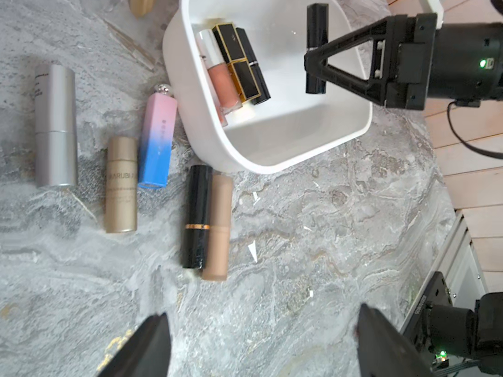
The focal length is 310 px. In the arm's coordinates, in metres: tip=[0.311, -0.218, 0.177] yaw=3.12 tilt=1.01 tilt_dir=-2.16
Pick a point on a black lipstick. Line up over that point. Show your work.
Black lipstick: at (317, 27)
Going straight down, the gripper lands at: (109, 289)
Gap right in the picture ~ 0.123 m
Gap up in the picture ~ 0.205 m
Picture right, in the arm's axes = (cos(yaw), sin(yaw)) = (cos(3.12), sin(3.12)) = (-1.000, 0.022)
Picture up, in the arm's axes = (-sin(yaw), cos(yaw)) = (-0.022, -1.000)
Move = gap right * picture right + gap up * picture up = 0.123 * (-1.000, 0.022) + 0.205 * (-0.022, -1.000) = (-0.128, -0.202) m
Target = tip + move = (0.311, -0.218) + (-0.128, -0.202) = (0.183, -0.420) m
Distance to move = sqrt((-0.128)**2 + (-0.202)**2) = 0.239 m
Already lined up (within 0.02 m)? 0.239 >= 0.02, so no
